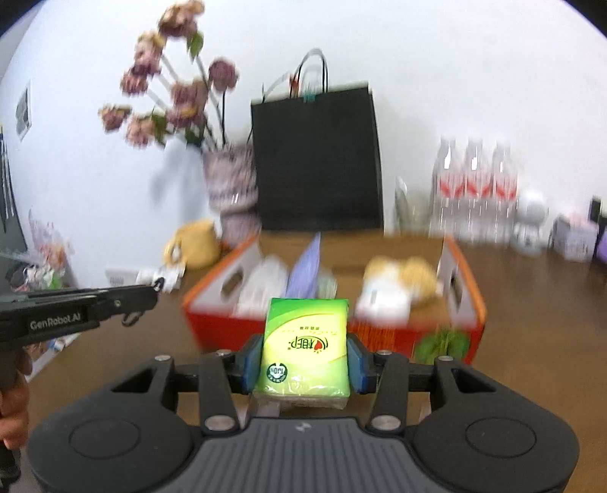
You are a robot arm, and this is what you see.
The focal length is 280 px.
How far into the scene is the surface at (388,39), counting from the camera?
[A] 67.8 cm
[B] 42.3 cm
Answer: [B]
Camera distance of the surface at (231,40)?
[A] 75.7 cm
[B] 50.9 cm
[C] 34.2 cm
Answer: [B]
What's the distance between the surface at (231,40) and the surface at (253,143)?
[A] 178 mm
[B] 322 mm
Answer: [B]
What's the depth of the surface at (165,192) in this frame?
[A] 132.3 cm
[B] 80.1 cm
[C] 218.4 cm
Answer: [B]
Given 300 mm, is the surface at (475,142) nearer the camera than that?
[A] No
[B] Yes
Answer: [A]
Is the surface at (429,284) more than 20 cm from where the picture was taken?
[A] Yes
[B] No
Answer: [A]
